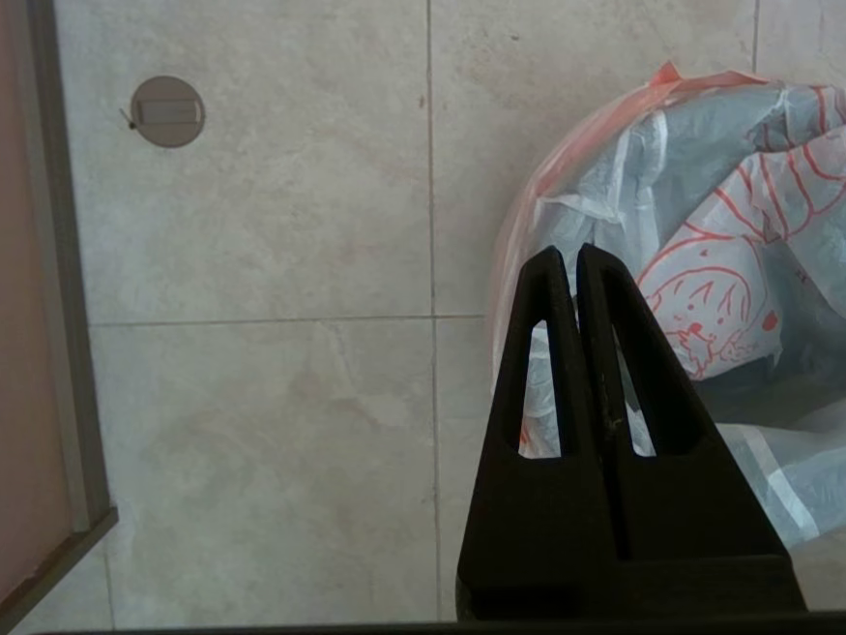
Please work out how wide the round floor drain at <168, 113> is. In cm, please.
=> 5.9
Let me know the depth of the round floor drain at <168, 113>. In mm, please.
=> 543
